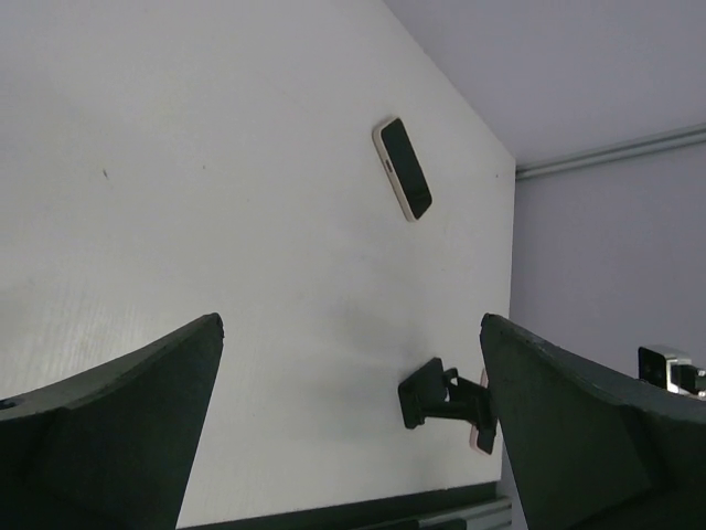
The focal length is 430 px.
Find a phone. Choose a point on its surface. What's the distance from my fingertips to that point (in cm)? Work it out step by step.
Where the fingertips would meet: at (350, 321), depth ~ 14.9 cm
Phone: at (391, 138), depth ~ 62.5 cm
Ahead = object depth - fingertip depth = 62.5 - 14.9 = 47.6 cm
Right of the fingertips ~ 5.3 cm
Down from the fingertips ~ -21.0 cm
Distance = sqrt(ahead**2 + right**2 + down**2) = sqrt(47.6**2 + 5.3**2 + (-21.0)**2) = 52.3 cm
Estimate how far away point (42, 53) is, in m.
0.315
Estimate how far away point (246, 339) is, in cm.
43.0
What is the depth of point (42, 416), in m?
0.065
